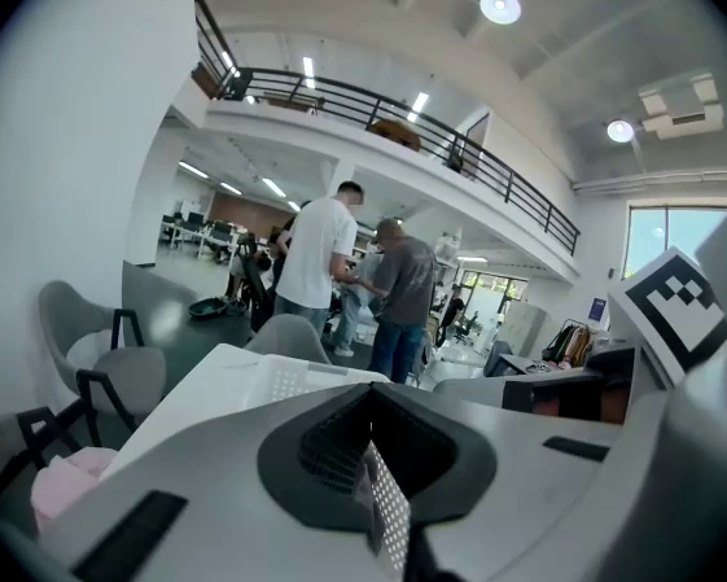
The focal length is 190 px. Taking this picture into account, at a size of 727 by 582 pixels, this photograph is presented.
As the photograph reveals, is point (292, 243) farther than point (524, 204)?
No

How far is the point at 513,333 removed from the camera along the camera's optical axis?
4.205 metres

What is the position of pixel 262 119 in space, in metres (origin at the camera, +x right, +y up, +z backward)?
(-1.450, 2.398, -2.051)

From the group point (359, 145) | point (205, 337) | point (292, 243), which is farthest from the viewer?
point (359, 145)

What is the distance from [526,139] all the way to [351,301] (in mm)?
5131

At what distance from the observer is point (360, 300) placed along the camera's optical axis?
2.155m

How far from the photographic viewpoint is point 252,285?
1489mm

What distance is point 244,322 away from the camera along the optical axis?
7.397 ft

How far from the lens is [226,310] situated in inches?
86.17

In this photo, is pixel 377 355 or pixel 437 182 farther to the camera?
pixel 437 182

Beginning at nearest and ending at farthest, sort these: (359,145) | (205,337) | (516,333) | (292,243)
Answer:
1. (292,243)
2. (205,337)
3. (359,145)
4. (516,333)

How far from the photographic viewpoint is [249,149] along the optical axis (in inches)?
119.45

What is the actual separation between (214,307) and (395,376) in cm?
219.4

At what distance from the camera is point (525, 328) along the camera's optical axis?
3.936 m

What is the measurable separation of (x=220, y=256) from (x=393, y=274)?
20.579 feet

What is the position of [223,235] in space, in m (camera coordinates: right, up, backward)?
(-4.160, 1.625, -5.019)

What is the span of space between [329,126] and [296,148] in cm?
56.9

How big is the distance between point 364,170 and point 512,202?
285.6 cm

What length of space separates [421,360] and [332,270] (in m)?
1.126

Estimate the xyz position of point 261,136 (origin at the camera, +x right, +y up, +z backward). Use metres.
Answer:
(-1.453, 2.144, -2.135)

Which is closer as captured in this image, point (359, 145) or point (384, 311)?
point (384, 311)

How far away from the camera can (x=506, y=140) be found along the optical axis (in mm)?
2831

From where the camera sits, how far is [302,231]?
114.3 centimetres
